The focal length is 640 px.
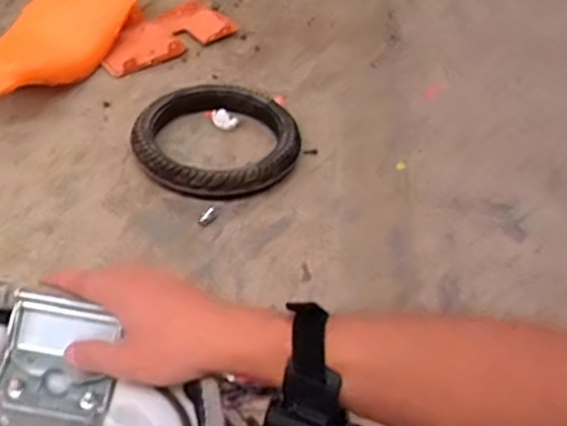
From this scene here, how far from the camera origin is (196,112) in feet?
4.80

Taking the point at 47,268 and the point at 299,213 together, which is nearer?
the point at 47,268

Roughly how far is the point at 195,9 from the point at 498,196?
1.07 metres

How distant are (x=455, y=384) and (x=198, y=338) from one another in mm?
160

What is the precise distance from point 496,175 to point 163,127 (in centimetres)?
73.3

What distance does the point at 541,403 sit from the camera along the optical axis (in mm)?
365

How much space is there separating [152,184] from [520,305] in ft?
2.40

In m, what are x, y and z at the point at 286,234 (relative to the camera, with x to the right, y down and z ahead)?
(0.003, 0.040, 1.260)

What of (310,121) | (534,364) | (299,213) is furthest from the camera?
(310,121)

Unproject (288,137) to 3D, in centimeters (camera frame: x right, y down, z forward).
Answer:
(0.9, -16.9, 140.3)

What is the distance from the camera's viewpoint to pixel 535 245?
1290mm

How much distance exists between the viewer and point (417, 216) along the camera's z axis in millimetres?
1344

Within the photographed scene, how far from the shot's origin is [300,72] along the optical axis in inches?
65.24

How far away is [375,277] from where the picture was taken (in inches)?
47.73

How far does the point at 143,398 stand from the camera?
466 mm

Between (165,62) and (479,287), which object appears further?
(165,62)

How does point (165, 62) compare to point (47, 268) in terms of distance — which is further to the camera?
point (165, 62)

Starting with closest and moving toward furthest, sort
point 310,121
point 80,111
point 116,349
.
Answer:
1. point 116,349
2. point 80,111
3. point 310,121

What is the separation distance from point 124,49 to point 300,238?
84.3 cm

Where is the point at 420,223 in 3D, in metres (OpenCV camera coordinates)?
(0.271, 0.017, 1.327)

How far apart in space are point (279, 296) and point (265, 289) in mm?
28

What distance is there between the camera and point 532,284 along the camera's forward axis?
1.22 meters

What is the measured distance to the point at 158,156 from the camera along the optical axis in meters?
1.28
